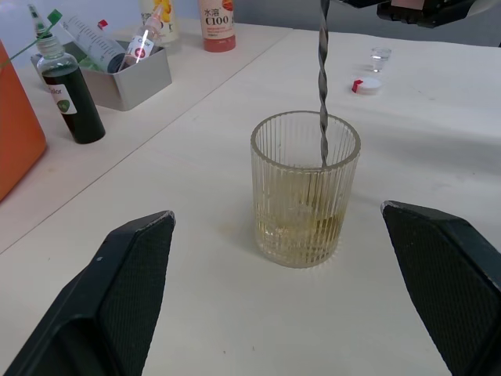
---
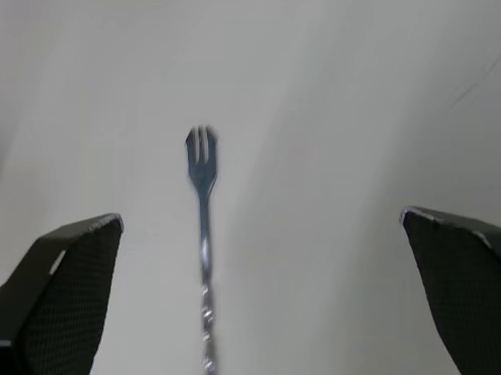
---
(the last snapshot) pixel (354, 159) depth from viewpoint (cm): 16.8
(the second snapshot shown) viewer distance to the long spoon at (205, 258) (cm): 17.4
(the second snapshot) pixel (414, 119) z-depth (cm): 16.6
